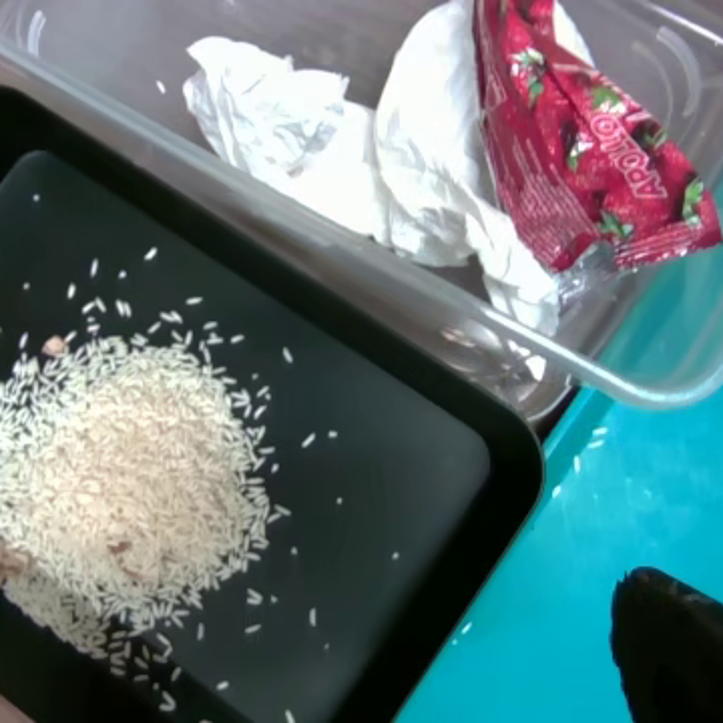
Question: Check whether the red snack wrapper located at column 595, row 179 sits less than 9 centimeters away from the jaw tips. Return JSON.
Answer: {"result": false}

